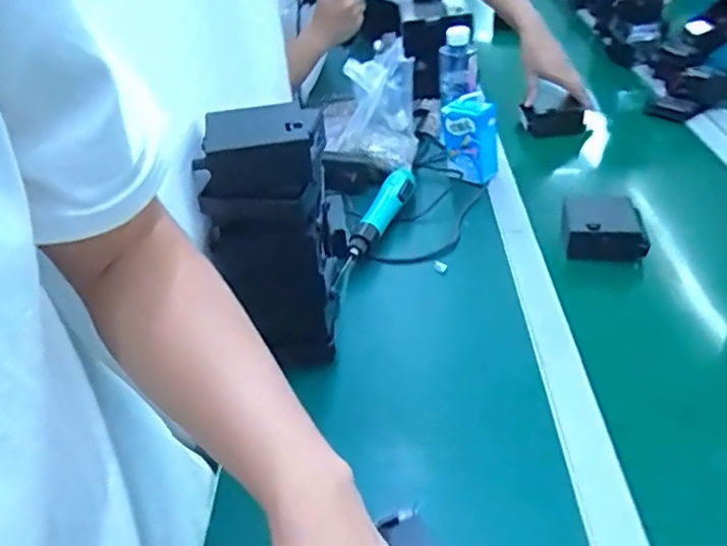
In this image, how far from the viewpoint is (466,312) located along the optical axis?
728 mm

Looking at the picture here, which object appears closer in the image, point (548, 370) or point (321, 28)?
point (548, 370)

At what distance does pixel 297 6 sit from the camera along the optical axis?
3.738 feet

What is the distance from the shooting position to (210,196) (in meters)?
0.537

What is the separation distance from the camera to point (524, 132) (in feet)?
3.588

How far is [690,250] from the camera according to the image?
1.149 m

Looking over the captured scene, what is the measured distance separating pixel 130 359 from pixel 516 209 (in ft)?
2.078

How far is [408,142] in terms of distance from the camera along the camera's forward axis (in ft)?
3.211

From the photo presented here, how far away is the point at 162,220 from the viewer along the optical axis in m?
0.382

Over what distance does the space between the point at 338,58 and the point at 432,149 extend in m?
0.273

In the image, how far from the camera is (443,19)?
1141 millimetres

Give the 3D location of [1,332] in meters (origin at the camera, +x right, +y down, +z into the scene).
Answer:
(-0.139, 0.023, 0.243)

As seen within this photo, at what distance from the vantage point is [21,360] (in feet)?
0.835

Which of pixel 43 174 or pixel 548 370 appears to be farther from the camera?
pixel 548 370

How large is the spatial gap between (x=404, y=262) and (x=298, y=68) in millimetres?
588

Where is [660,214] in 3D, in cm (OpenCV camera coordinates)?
(58.5, -11.5, 124.9)

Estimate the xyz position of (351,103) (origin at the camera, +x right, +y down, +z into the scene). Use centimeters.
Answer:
(-2.2, -31.6, 118.4)

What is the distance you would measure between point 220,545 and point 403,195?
47.3cm

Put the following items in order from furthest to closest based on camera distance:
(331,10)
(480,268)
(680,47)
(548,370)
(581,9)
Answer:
(581,9), (680,47), (331,10), (480,268), (548,370)

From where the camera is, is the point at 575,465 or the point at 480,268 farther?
the point at 480,268

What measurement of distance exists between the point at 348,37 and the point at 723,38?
718 millimetres

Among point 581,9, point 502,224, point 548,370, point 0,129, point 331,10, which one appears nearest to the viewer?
point 0,129

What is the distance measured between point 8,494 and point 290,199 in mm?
316
